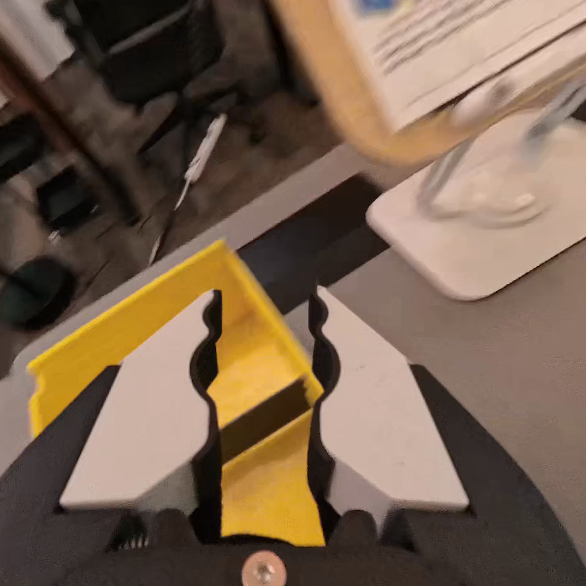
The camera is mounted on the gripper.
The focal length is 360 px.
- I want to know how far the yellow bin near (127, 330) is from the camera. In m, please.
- approx. 0.324 meters
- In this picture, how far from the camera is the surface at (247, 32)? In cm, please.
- approx. 244.0 centimeters
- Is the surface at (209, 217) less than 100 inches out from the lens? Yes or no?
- yes
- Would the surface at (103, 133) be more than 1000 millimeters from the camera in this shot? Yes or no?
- yes
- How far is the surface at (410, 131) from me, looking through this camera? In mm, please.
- approx. 231 millimeters
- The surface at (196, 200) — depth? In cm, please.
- approx. 165.7 centimeters
